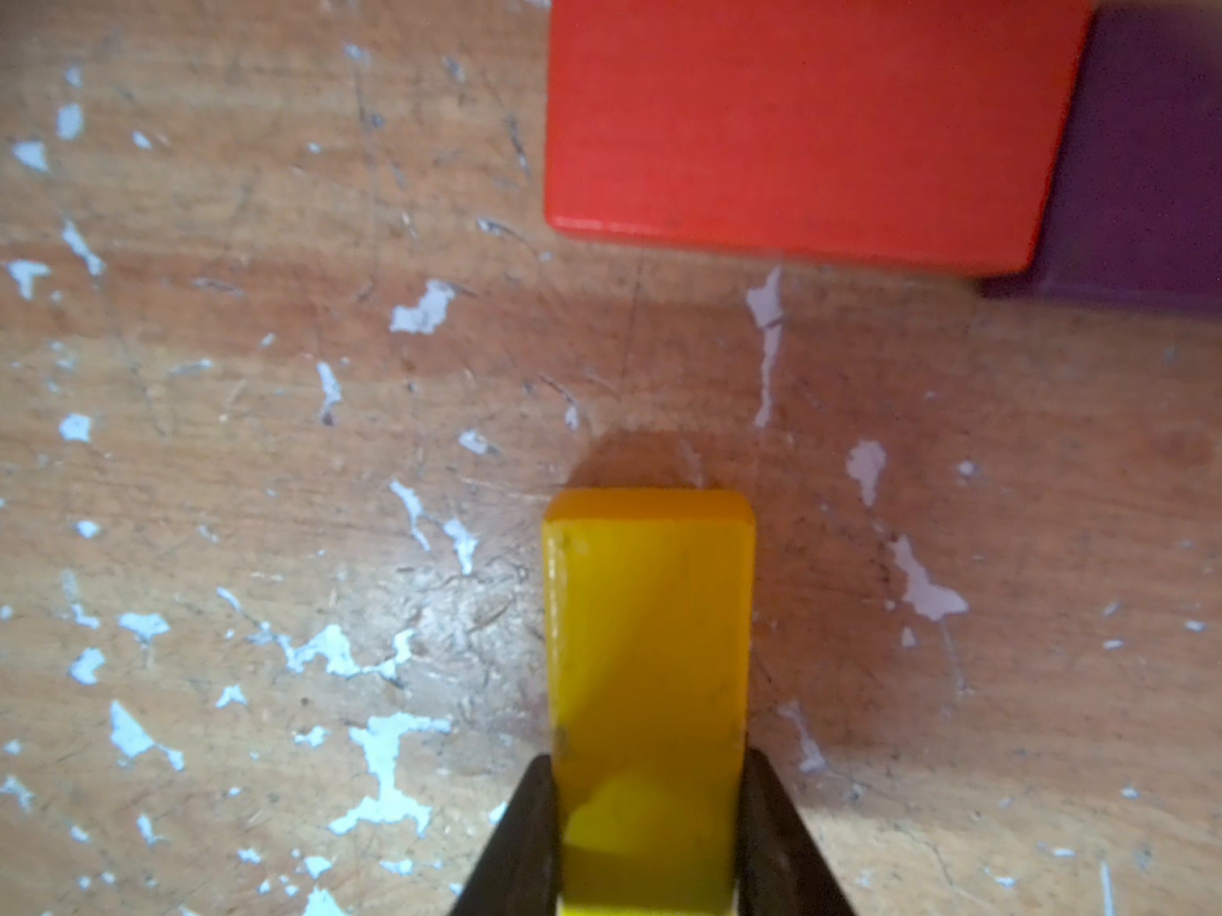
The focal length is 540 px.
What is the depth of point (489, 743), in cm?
10.1
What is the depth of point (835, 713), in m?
0.096
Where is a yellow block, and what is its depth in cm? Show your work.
Location: (651, 553)
Opposite edges: (552, 729), (745, 729)
Span in pixels = 745 - 552 = 193 px
True span ≈ 2.9 cm
Depth = focal length × true span / span in pixels = 540 × 2.9 / 193 = 8.1 cm
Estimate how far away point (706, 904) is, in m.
0.086
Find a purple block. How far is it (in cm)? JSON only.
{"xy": [1200, 216], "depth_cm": 6.3}
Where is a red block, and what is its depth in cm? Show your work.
Location: (823, 129)
Opposite edges: (547, 137), (1057, 137)
Span in pixels = 1057 - 547 = 510 px
True span ≈ 5.9 cm
Depth = focal length × true span / span in pixels = 540 × 5.9 / 510 = 6.2 cm
